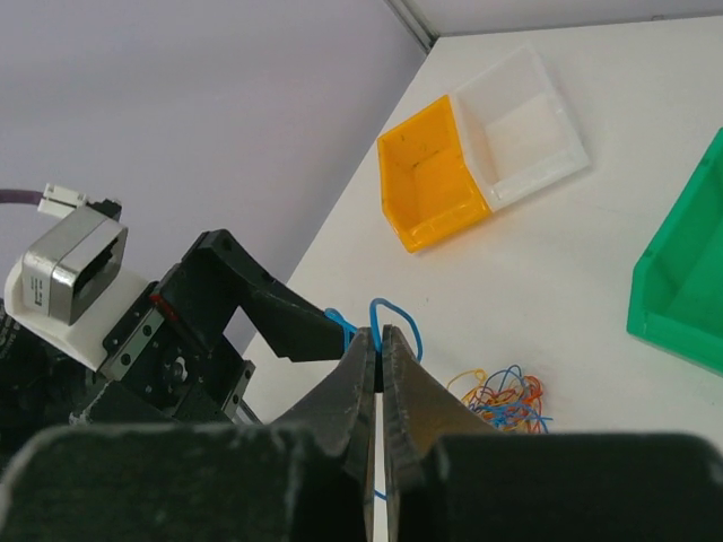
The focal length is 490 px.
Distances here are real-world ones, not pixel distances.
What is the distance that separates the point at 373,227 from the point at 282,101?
259 mm

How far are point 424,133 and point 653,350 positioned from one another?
1.346 feet

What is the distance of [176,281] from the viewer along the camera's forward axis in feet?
0.91

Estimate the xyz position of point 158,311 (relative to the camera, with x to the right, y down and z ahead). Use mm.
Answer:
(-111, 22, 272)

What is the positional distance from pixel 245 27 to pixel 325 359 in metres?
0.60

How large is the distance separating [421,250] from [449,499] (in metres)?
0.64

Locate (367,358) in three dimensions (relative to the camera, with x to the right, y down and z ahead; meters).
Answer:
(0.002, 0.020, 0.112)

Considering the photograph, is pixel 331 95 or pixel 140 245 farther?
pixel 331 95

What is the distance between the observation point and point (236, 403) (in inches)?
12.18

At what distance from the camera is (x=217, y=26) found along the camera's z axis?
71.3cm

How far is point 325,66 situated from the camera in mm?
821

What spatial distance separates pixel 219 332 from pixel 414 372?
0.22 metres

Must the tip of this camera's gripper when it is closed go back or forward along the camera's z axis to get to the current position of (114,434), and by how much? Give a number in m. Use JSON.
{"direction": "back", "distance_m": 0.115}

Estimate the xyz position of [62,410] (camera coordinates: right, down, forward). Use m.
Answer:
(-0.173, 0.081, 0.288)

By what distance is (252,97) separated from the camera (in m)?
0.77

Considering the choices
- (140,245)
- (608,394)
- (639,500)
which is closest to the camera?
(639,500)

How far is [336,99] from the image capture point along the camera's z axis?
85.0 cm

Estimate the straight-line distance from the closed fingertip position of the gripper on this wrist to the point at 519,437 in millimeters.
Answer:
117

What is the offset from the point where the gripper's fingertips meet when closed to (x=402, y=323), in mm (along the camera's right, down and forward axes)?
(48, 49, 477)

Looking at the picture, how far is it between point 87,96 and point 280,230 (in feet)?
1.12

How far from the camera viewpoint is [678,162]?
18.81 inches

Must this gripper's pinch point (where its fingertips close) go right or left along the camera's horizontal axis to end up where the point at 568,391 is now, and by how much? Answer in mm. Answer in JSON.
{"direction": "right", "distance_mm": 192}

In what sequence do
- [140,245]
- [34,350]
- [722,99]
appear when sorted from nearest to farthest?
[34,350] < [722,99] < [140,245]

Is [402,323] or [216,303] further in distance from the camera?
[402,323]

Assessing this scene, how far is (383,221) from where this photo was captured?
0.74 meters

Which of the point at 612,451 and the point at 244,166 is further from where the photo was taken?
the point at 244,166

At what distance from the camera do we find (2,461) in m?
0.30
